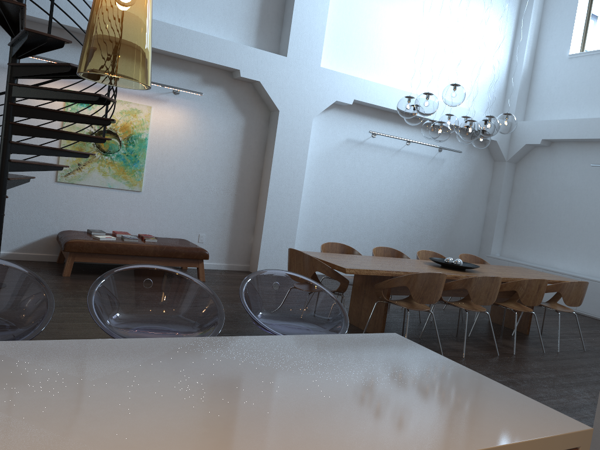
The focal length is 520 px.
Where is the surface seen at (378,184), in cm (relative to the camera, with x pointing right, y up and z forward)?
(142, 73, 937)

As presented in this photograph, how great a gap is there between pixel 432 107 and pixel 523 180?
6163 mm

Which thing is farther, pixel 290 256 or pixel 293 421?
pixel 290 256

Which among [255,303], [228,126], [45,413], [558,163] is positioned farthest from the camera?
[558,163]

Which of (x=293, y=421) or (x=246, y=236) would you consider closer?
(x=293, y=421)

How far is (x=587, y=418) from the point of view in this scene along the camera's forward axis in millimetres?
3982

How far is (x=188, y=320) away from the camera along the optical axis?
2193 millimetres

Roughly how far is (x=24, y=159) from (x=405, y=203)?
20.9 ft

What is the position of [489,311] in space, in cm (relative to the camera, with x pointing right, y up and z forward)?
(285, -130, 782)

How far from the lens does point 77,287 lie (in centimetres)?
573

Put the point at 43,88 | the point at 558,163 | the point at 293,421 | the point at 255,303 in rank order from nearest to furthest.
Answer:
1. the point at 293,421
2. the point at 255,303
3. the point at 43,88
4. the point at 558,163

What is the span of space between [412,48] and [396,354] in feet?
27.5

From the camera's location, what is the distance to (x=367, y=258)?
5.87m

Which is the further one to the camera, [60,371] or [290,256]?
[290,256]

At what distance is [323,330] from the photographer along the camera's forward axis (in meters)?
2.42

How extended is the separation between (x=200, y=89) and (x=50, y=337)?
179 inches

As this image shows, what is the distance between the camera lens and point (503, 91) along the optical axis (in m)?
10.6

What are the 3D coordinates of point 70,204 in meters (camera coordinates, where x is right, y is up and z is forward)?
(-3.06, 0.28, 6.91)

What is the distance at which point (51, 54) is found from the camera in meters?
6.57

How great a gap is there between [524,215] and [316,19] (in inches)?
224

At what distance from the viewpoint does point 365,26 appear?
28.8 feet

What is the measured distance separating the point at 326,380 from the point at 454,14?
9659mm

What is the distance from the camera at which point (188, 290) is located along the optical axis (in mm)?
2245
